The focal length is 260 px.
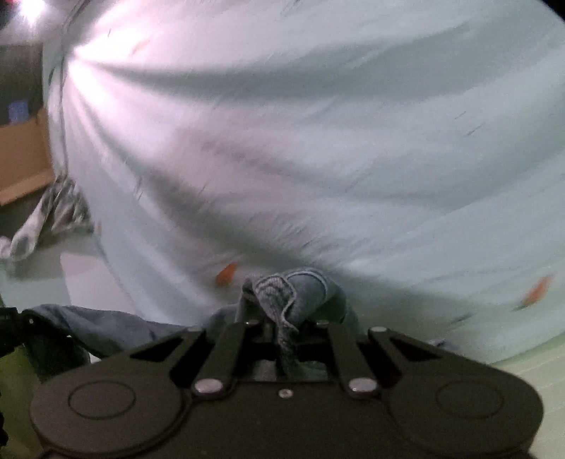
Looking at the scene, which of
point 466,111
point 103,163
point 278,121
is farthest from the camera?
point 103,163

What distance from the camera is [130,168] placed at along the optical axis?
1.446 feet

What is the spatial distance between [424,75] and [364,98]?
0.082 meters

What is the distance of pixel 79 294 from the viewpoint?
0.562m

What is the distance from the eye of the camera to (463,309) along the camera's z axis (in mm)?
300

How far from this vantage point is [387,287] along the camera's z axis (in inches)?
12.98

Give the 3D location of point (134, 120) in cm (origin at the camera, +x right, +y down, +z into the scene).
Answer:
(-30.2, -24.0, 41.0)

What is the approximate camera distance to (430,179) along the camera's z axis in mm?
259

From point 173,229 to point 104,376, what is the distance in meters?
0.448

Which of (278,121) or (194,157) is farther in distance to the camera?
(194,157)

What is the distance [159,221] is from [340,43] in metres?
0.433

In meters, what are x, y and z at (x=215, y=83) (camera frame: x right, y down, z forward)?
(-0.110, -0.241, 0.332)

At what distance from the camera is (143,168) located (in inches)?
16.79

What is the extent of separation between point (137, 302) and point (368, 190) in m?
0.709

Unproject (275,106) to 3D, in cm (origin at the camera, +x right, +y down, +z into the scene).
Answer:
(-1.7, -17.8, 30.9)

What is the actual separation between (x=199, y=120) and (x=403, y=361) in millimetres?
406

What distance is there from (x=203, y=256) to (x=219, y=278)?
4.8cm

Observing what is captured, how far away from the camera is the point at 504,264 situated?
25.1cm

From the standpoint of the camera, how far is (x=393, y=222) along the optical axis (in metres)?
0.289

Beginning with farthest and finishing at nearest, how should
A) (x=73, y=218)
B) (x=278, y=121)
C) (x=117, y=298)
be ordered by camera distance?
(x=117, y=298) → (x=73, y=218) → (x=278, y=121)

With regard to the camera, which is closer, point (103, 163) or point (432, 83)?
point (432, 83)

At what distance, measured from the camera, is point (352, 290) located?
354 mm

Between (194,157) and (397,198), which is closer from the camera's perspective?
(397,198)
